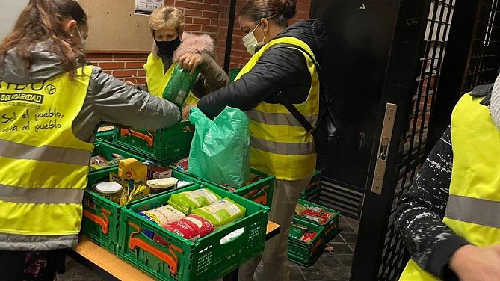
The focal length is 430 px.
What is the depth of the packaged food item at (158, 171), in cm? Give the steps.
Endpoints: (147, 171), (172, 170)
Real size ≈ 10.4 cm
Apparent size = √((172 − 147)² + (171 − 170)²) = 25 px
Depth = focal length × real size / apparent size = 430 × 10.4 / 25 = 178.9 cm
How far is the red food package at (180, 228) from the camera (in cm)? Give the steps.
Endpoints: (156, 241), (209, 221)
Real size ≈ 17.5 cm
Apparent size = √((209 − 156)² + (241 − 221)²) = 57 px
Depth = focal length × real size / apparent size = 430 × 17.5 / 57 = 132.0 cm
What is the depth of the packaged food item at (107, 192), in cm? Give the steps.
Endpoints: (95, 185), (120, 197)
Real size ≈ 10.1 cm
Apparent size = √((120 − 95)² + (197 − 185)²) = 28 px
Depth = focal length × real size / apparent size = 430 × 10.1 / 28 = 155.1 cm
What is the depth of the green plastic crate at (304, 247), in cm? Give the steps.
Endpoints: (307, 223), (307, 267)
Real size ≈ 31.5 cm
Apparent size = 267 − 223 = 44 px
Depth = focal length × real size / apparent size = 430 × 31.5 / 44 = 307.8 cm
